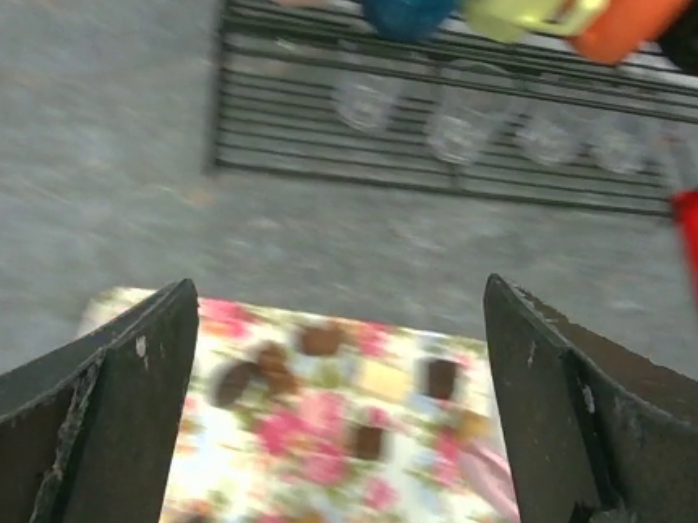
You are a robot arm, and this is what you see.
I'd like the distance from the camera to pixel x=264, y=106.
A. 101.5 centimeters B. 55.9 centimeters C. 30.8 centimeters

B

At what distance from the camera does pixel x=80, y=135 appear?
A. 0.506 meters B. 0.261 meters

A

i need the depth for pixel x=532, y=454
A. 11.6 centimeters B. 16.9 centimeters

A

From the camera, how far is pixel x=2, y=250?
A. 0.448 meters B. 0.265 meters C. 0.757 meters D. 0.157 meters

A

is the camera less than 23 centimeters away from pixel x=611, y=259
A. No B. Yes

A

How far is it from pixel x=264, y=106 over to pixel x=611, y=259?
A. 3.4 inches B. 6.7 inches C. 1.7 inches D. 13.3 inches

D

